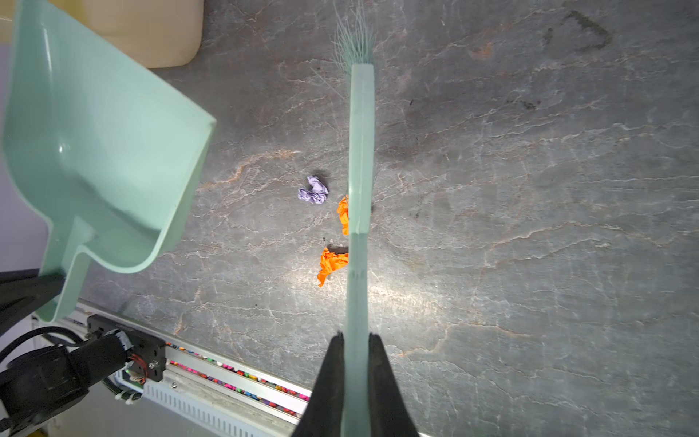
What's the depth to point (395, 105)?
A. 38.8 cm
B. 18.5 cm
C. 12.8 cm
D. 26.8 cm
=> D
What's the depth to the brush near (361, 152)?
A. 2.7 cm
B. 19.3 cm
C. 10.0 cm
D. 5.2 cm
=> C
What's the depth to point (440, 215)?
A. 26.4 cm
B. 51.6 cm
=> A
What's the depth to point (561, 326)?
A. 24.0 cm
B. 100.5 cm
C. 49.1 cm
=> A
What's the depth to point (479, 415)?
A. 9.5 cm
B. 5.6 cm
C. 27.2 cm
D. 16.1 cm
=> C
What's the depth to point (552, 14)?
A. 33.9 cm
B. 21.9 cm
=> B
